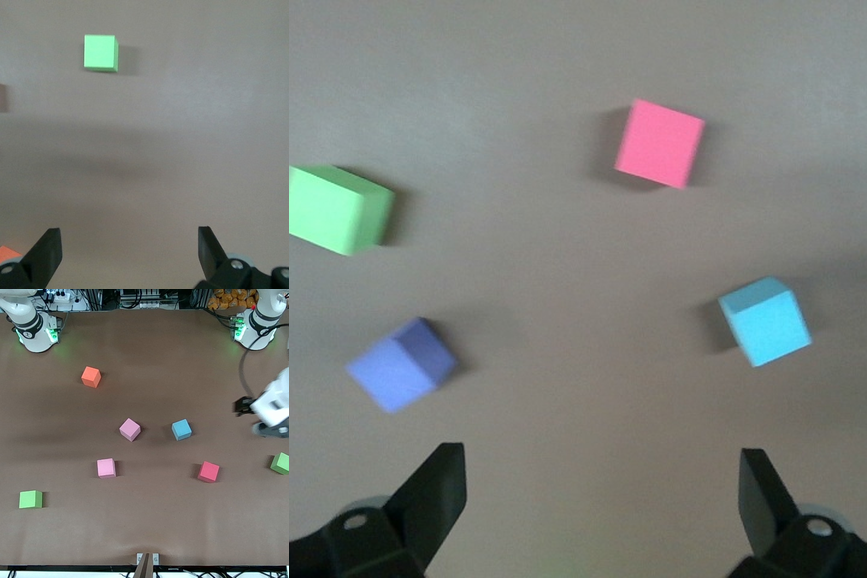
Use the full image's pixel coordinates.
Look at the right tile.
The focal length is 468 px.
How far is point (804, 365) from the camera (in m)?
0.53
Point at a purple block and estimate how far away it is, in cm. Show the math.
Pixel: (401, 365)
Endpoints: (383, 340), (424, 394)
Apparent size = sqrt((424 - 383)**2 + (394 - 340)**2) = 68 px
True size ~ 6.5 cm
Depth = focal length * true size / apparent size = 468 * 6.5 / 68 = 44.7 cm
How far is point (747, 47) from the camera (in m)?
0.43
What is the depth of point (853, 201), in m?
0.48
